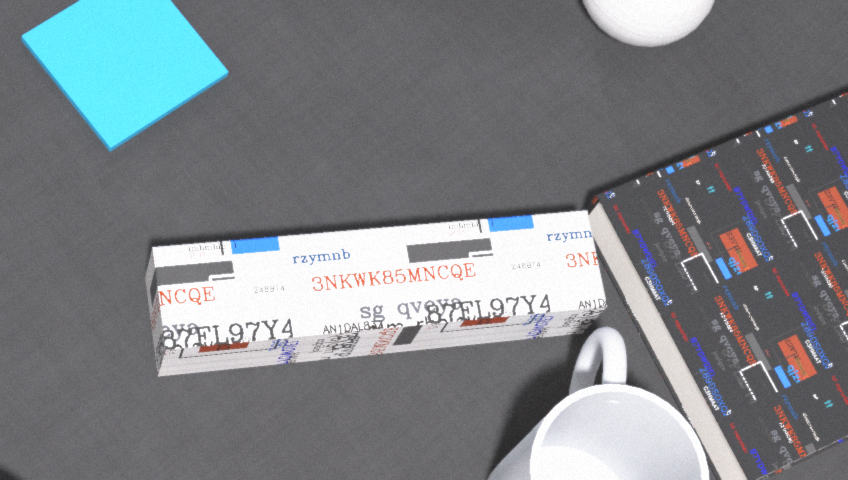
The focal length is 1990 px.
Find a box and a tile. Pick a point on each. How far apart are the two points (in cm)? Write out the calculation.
Box: at (371, 291), depth ≈ 85.4 cm
Tile: at (124, 63), depth ≈ 90.6 cm
Difference in the image plane ≈ 15.3 cm
Depth difference = 90.6 - 85.4 = 5.2 cm
Distance = √(difference in the image plane² + depth difference²) = √(15.3² + 5.2²) = 16.2 cm
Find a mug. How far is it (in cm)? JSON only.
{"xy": [606, 429], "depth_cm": 85.3}
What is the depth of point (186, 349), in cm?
83.1
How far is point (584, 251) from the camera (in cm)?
88.2
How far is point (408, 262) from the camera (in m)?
0.862
